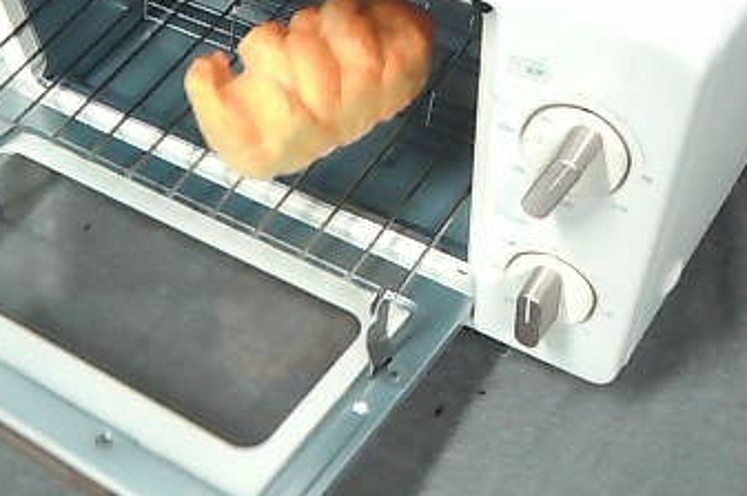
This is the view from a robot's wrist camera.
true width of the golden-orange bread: 0.049 m
